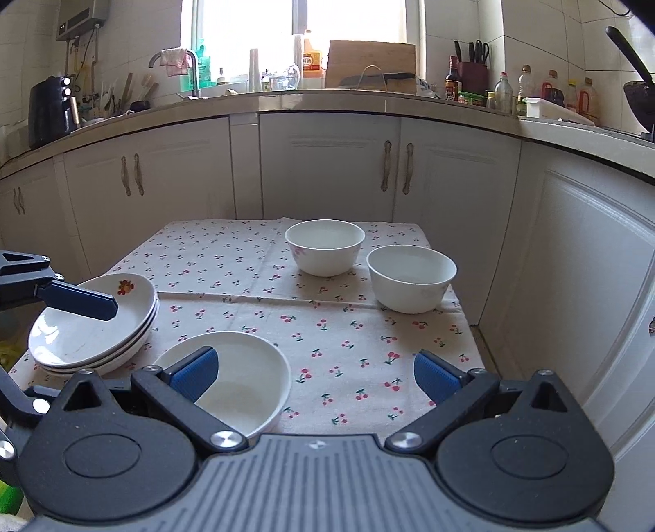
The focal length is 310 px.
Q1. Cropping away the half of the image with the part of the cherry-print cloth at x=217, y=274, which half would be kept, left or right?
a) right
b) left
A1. a

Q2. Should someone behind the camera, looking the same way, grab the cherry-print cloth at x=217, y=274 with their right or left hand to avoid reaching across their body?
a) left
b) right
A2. a

